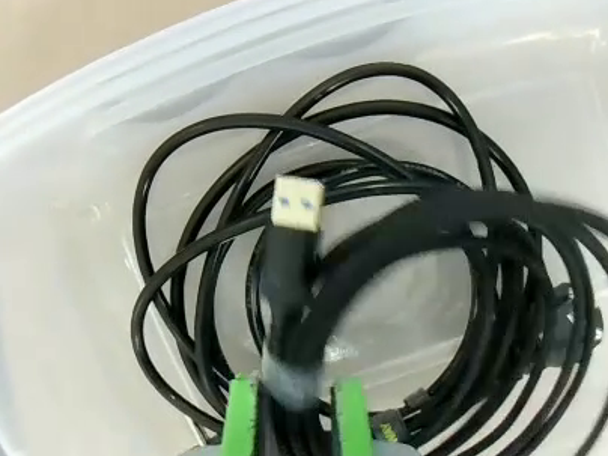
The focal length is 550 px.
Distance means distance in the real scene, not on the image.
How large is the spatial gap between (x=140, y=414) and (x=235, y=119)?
152 mm

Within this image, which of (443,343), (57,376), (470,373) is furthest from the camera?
(443,343)

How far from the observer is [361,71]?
0.716 feet

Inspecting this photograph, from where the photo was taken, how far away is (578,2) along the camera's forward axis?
21.0 cm

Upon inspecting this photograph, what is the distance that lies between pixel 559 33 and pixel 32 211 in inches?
9.68

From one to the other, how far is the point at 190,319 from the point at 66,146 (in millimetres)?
93

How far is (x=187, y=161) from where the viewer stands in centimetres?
23.0

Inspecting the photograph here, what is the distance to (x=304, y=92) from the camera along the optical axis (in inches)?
8.83

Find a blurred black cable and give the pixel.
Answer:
[422, 220]

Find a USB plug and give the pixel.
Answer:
(297,203)

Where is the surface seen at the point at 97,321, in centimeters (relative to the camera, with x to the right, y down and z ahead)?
(-9.9, 4.3, 24.5)

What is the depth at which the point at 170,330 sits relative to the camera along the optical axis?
0.23 metres

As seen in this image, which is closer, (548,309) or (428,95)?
(548,309)

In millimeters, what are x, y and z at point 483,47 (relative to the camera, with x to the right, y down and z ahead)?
(80, -82, 228)

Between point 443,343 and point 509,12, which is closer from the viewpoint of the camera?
point 509,12

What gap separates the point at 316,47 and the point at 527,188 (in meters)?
0.11

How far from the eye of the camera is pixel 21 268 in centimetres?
20.4

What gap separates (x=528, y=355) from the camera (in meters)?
0.20

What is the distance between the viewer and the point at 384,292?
0.25 meters
